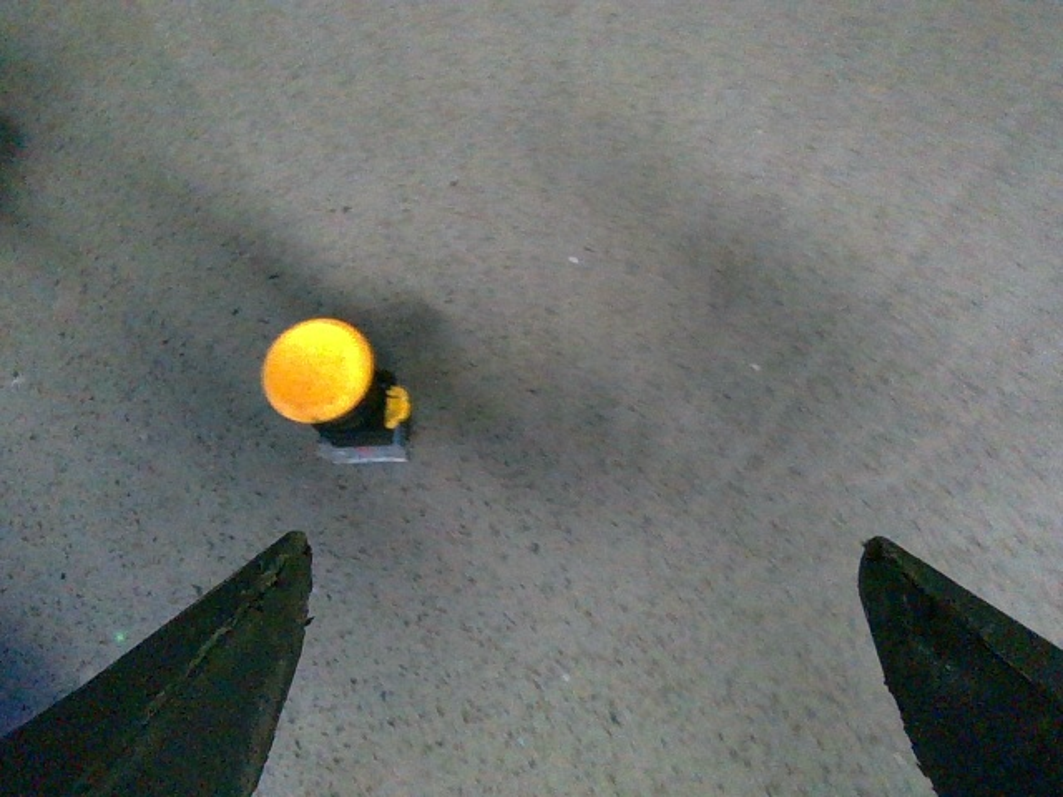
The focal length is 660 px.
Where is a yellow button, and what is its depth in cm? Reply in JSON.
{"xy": [319, 364], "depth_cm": 22.9}
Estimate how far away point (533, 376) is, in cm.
29.9
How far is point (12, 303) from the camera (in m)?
0.328
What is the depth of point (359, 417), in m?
0.241
